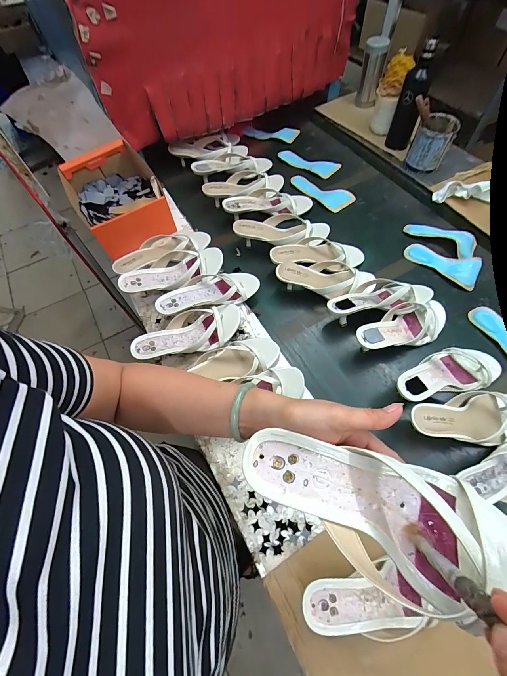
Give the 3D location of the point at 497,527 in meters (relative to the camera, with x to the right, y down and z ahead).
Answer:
(0.186, 0.144, 0.225)

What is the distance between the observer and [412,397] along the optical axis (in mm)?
544

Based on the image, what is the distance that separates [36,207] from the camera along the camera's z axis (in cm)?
194.7

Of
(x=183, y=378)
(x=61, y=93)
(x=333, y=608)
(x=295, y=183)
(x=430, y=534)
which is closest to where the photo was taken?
(x=430, y=534)

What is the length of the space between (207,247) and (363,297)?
410mm

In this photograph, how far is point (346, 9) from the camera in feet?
3.66

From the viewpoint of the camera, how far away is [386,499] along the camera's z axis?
24.9 cm

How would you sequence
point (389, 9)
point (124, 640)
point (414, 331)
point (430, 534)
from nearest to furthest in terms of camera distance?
point (124, 640) < point (430, 534) < point (414, 331) < point (389, 9)

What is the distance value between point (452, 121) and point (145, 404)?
110.6 cm

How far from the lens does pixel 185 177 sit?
3.078 feet

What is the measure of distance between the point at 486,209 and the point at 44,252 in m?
2.25

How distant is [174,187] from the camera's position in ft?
3.04

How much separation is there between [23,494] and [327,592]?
414mm

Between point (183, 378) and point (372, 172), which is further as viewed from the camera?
point (372, 172)

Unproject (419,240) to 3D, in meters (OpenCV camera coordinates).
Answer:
(0.460, -0.270, 0.823)

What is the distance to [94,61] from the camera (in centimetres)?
72.0

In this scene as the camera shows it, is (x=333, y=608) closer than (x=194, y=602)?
No

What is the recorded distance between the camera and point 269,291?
74.5 centimetres

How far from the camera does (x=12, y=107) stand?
767 mm

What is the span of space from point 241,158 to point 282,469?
1.08 m

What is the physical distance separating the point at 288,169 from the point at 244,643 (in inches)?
63.36

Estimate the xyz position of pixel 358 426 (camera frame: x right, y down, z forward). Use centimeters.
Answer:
(9.0, 7.5, 25.4)

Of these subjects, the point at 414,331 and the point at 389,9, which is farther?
the point at 389,9
